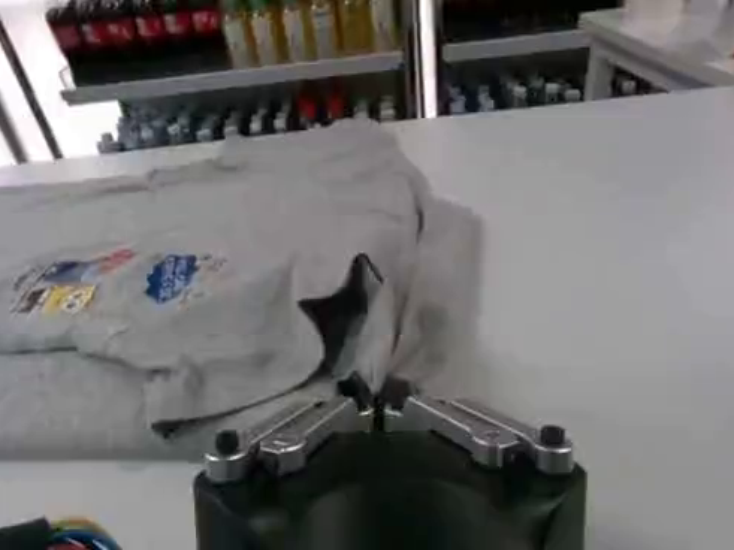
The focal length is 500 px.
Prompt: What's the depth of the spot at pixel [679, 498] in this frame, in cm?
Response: I'd say 19.0 centimeters.

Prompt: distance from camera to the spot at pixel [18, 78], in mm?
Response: The depth is 1175 millimeters.

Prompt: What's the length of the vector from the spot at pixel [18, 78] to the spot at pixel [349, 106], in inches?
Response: That's roughly 31.8 inches.

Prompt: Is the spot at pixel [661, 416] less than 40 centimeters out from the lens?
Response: Yes

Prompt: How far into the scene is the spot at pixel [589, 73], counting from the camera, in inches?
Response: I'd estimate 43.3 inches.

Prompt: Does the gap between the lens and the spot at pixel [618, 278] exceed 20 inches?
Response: No

